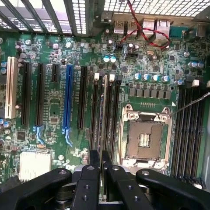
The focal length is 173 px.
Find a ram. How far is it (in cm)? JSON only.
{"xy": [103, 113], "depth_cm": 24.9}
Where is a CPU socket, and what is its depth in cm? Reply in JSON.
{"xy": [144, 140], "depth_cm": 25.3}
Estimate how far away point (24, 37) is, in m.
0.248
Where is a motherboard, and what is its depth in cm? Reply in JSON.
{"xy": [55, 65], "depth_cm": 24.2}
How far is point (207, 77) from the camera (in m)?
0.248
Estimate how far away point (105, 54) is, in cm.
24.8
